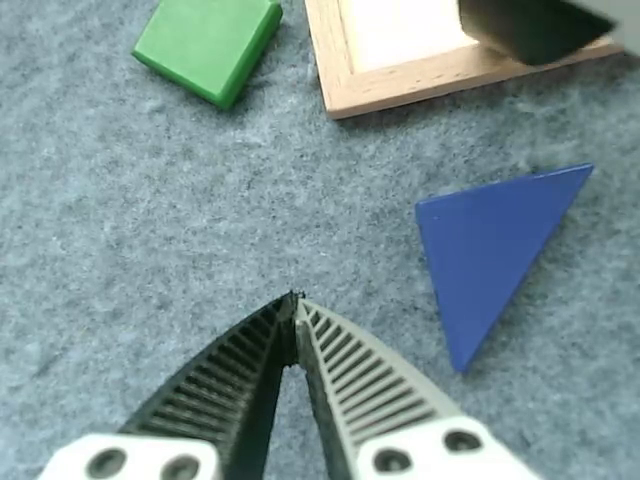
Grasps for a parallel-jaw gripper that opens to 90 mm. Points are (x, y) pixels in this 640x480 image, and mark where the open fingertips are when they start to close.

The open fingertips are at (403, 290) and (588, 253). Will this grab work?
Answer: Yes

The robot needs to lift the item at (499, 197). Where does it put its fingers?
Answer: [[395, 278], [610, 237]]

